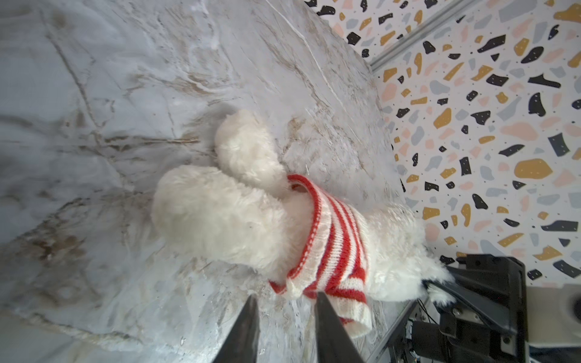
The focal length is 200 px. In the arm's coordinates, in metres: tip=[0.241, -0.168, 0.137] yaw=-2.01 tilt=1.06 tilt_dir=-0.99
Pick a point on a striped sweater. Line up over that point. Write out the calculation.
Striped sweater: at (331, 269)
Going straight down, the gripper lands at: (186, 294)
Offset right in the image ≈ 0.068 m
Offset up in the image ≈ 0.018 m
Image right, in the arm's axes = (cos(yaw), sin(yaw)) = (cos(-2.01), sin(-2.01)) = (-0.425, -0.905)
Image up, in the arm's axes = (-sin(yaw), cos(yaw)) = (0.905, -0.425)
Move = offset right × image right + offset up × image up = 0.068 × (-0.425, -0.905) + 0.018 × (0.905, -0.425) = (-0.013, -0.069) m
Target = tip + move = (0.241, -0.168) + (-0.013, -0.069) = (0.228, -0.237) m
Length of the move = √((-0.013)² + (-0.069)²) = 0.070 m
Lined up to begin with (within 0.02 m)? 0.070 ≥ 0.02, so no
